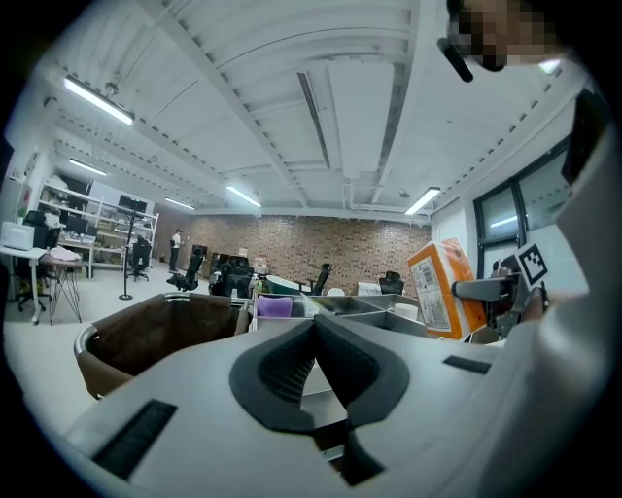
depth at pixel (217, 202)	4.02 m
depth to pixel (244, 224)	4.28 m
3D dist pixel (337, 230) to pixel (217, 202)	3.76 m
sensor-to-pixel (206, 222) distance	4.58 m
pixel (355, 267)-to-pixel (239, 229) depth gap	0.75 m
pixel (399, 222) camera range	3.49 m
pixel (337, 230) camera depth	3.76 m
